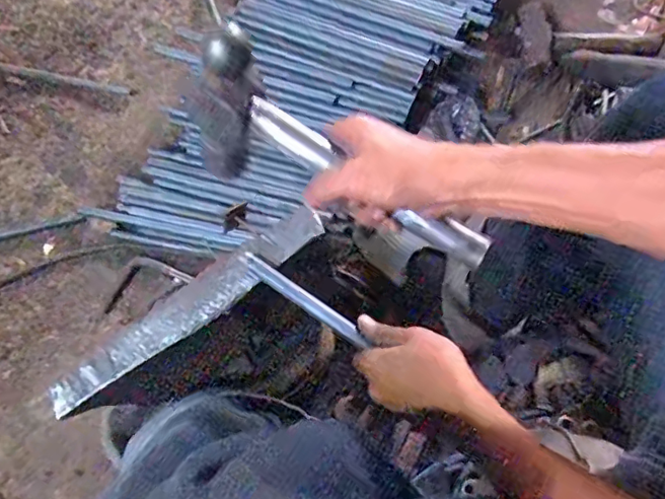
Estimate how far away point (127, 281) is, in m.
0.94
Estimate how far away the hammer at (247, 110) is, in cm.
42.7
